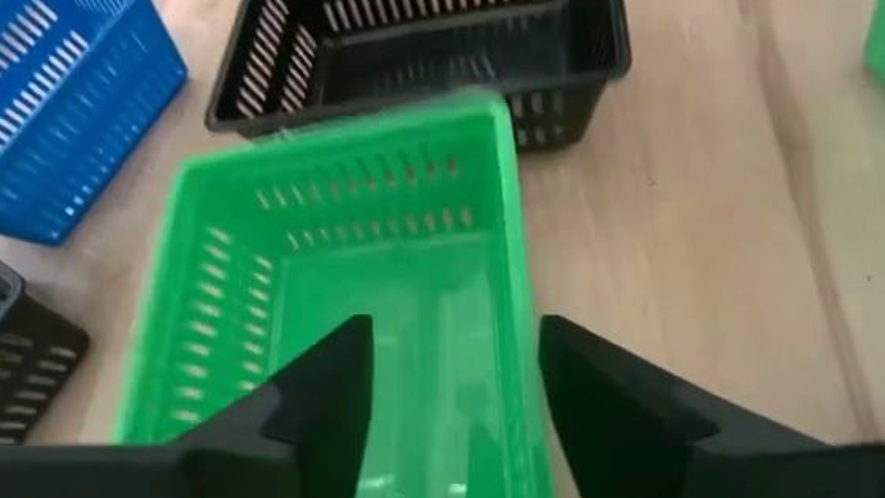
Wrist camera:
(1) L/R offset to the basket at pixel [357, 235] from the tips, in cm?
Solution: left by 3
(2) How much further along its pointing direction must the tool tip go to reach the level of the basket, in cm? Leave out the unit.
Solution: 10
